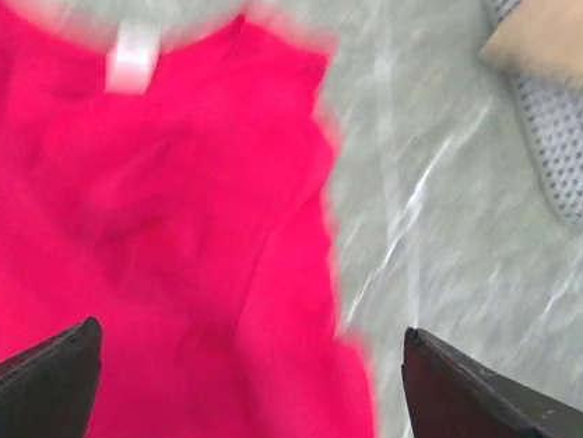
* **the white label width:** 3.0 centimetres
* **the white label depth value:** 34.2 centimetres
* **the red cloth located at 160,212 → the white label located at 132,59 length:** 10.3 centimetres
